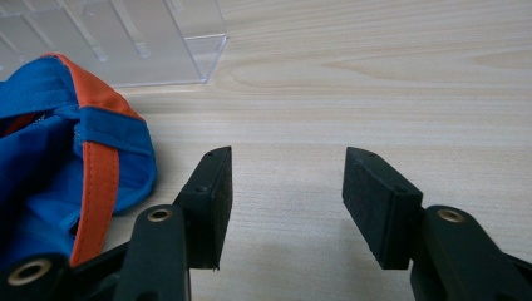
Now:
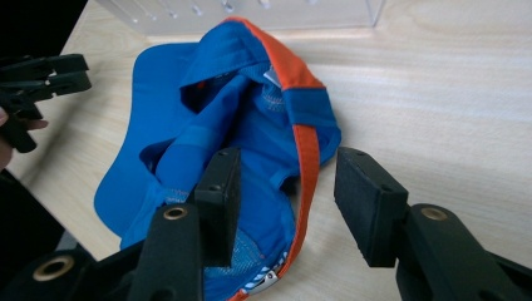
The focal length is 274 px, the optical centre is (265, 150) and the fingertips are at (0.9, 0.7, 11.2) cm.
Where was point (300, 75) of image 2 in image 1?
[108, 101]
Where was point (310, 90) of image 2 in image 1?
[119, 116]
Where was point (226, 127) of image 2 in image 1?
[22, 173]
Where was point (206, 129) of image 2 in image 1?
out of view
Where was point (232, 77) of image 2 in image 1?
[47, 118]
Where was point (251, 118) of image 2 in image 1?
[70, 168]
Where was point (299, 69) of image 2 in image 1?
[109, 97]
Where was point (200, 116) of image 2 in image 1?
out of view
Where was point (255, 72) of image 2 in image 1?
[71, 109]
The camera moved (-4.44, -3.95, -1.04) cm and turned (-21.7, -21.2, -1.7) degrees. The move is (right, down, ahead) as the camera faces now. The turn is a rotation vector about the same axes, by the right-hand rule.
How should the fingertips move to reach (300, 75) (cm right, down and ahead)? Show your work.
Same point in image 1: (108, 101)
Lens distortion: small
Corrected for the turn = (108, 101) rotated by (21.7, 21.2, 1.7) degrees = (215, -9)
Parallax in x = 215 - 300 = -85 px
Pixels from centre = 215 - 265 = -50 px
Depth = (focal length × move right - pixels from centre × move ahead) / parallax = (274 × (-4.44) - (-50) × (-1.04)) / (-85) = (-1216.56 - 52) / (-85) = -1268.56 / (-85) = 14.9 cm
Right of the camera = (x - centre x) × depth / focal length = (300 - 265) × 14.9 / 274 = 1.9 cm
Down from the camera = (y - centre y) × depth / focal length = (75 - 150) × 14.9 / 274 = -4.1 cm
From the fingertips = (right, down, depth) - fingertips = (1.9, -4.1, 14.9) - (0.9, 0.7, 11.2) = (1.0, -4.8, 3.7) cm
Between the fingers? no
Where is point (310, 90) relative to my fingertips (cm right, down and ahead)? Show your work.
Same point in image 1: (119, 116)
Lens distortion: small
Corrected for the turn = (119, 116) rotated by (21.7, 21.2, 1.7) degrees = (226, 7)
Parallax in x = 226 - 310 = -84 px
Pixels from centre = 226 - 265 = -39 px
Depth = (focal length × move right - pixels from centre × move ahead) / parallax = (274 × (-4.44) - (-39) × (-1.04)) / (-84) = (-1216.56 - 40.56) / (-84) = -1257.12 / (-84) = 15.0 cm
Right of the camera = (x - centre x) × depth / focal length = (310 - 265) × 15.0 / 274 = 2.5 cm
Down from the camera = (y - centre y) × depth / focal length = (90 - 150) × 15.0 / 274 = -3.3 cm
From the fingertips = (right, down, depth) - fingertips = (2.5, -3.3, 15.0) - (0.9, 0.7, 11.2) = (1.6, -4.0, 3.8) cm
Between the fingers? no
